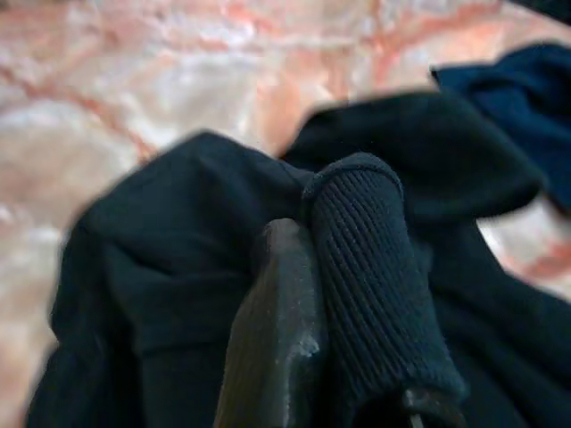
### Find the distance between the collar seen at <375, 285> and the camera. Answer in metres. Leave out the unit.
0.061

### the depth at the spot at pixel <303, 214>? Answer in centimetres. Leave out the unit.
8.2

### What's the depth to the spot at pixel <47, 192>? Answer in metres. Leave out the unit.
0.286

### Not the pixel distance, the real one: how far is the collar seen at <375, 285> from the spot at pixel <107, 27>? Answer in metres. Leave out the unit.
0.570

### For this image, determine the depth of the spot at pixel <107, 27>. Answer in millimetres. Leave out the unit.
495

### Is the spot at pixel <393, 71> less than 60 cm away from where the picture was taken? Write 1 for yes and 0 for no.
1

